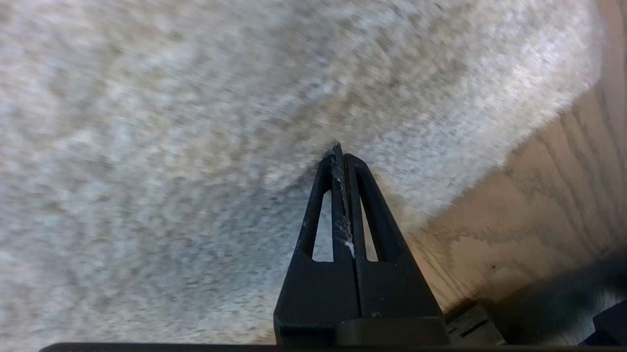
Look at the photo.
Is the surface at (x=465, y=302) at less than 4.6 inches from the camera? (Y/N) N
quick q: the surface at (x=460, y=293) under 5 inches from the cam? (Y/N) N
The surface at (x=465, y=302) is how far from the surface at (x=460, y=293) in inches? 0.6
